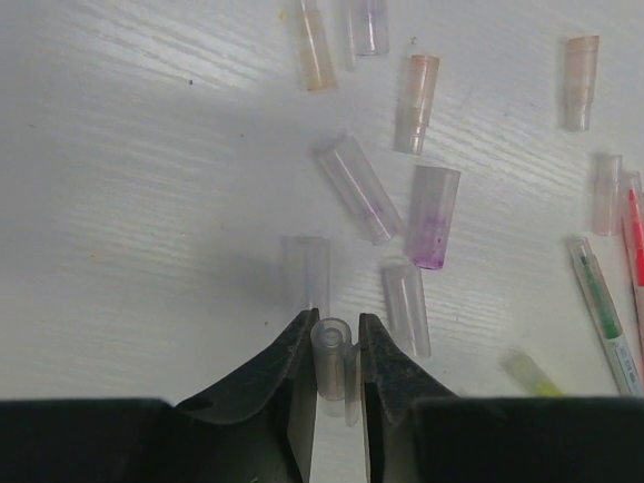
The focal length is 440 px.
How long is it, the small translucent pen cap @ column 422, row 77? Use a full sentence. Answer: Lengthwise, the small translucent pen cap @ column 422, row 77 comes in at around 3 cm.
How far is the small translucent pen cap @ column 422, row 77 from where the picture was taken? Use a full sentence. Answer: The small translucent pen cap @ column 422, row 77 is at a depth of 15 cm.
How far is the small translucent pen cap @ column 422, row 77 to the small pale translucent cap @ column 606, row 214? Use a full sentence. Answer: A straight line from the small translucent pen cap @ column 422, row 77 to the small pale translucent cap @ column 606, row 214 would be 10 cm long.
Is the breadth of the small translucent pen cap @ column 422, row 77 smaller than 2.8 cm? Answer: Yes
